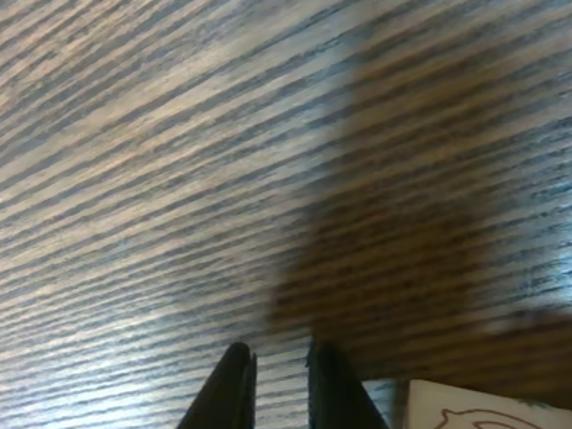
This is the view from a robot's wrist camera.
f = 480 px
estimated depth of the spot at pixel <461, 256>: 8.1 centimetres
the spot at pixel <566, 336> z-depth: 8.1 centimetres
range to the spot at pixel <454, 120>: 7.3 centimetres
farther-by the spot at pixel <76, 412> vs the spot at pixel <24, 25>: 3.9 centimetres
the spot at pixel <428, 126> camera depth: 7.5 centimetres
distance camera to the spot at pixel <331, 288>: 9.1 centimetres
